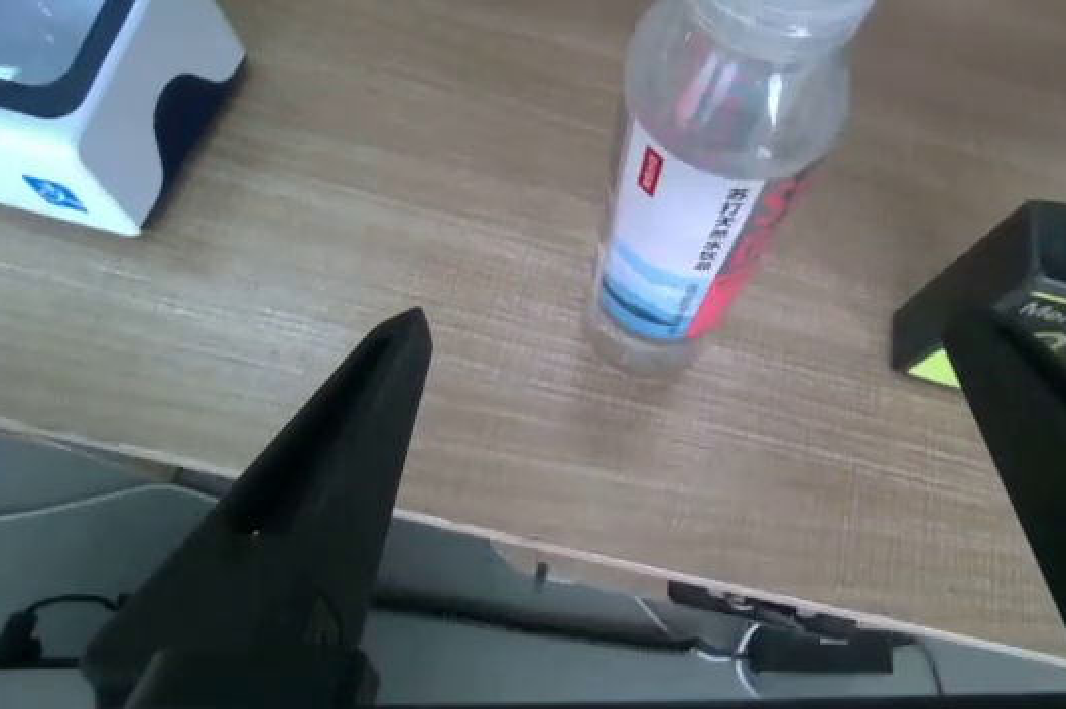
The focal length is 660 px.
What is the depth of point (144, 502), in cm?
85.3
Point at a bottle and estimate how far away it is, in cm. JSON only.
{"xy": [736, 107], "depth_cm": 15.1}
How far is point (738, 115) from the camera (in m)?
0.152
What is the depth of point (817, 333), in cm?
32.5
